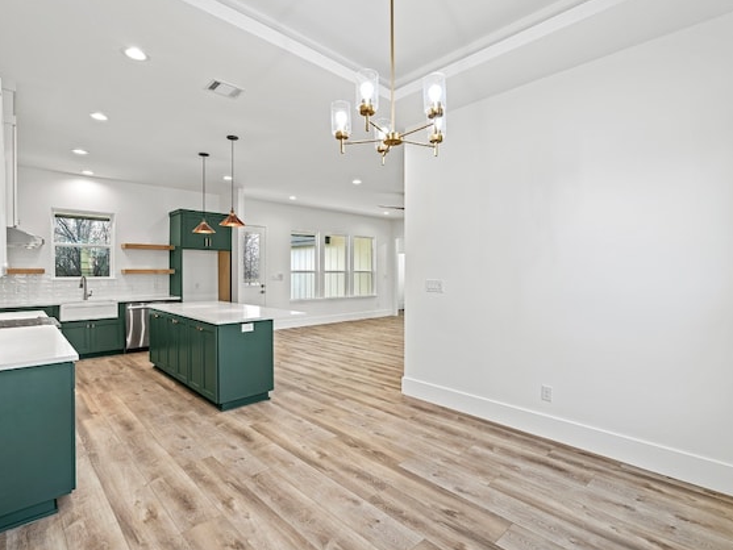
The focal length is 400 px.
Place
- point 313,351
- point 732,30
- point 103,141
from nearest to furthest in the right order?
point 732,30
point 103,141
point 313,351

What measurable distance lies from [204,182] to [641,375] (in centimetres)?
656

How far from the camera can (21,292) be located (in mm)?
5669

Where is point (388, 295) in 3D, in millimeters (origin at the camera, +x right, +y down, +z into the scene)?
(636, 583, 11319)

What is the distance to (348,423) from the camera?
3.41 meters

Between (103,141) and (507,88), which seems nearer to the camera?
(507,88)

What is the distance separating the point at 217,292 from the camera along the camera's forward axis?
7.61m

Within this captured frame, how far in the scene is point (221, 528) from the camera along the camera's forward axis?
79.7 inches

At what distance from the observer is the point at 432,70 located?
128 inches

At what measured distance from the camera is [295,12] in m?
2.54

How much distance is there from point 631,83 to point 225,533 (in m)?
3.67

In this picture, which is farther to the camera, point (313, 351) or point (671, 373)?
point (313, 351)

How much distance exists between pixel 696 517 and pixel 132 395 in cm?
464

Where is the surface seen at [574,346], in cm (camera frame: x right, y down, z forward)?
(155, 54, 298)

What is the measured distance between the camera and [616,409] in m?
2.78

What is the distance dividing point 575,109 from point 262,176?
4.79 metres

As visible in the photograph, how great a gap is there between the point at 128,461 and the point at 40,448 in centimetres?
75

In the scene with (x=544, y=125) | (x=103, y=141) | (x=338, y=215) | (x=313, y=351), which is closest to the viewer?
(x=544, y=125)

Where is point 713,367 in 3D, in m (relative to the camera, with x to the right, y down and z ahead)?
(2.10, 0.56, 2.41)

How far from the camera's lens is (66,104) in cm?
363

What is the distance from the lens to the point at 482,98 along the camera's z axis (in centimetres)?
348

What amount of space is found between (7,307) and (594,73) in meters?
7.22

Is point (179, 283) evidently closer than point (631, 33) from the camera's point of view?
No
